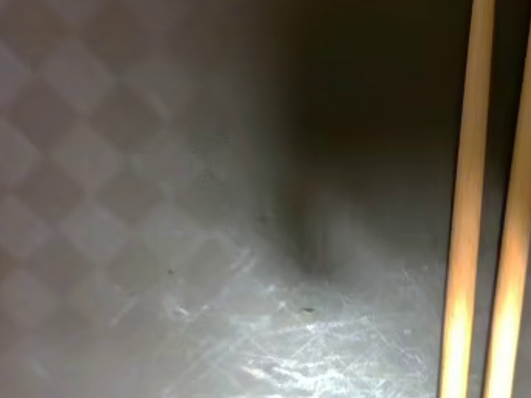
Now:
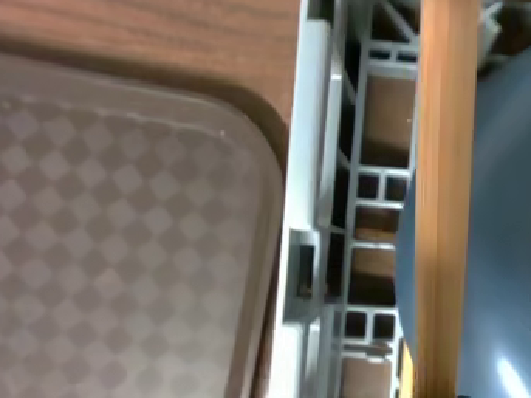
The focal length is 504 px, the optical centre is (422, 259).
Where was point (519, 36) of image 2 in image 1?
out of view
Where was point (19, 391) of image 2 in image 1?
[171, 106]
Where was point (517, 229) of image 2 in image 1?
out of view
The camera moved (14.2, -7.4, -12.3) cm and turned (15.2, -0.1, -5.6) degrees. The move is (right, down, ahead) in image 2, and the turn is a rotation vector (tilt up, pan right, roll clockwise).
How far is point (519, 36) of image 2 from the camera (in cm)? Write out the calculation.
In image 1: out of view, so can't triangulate
Depth ≈ 24.4 cm
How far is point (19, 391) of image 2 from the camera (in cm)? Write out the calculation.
In image 1: (171, 106)
Lens distortion: too large to triangulate
Depth ≈ 24.3 cm
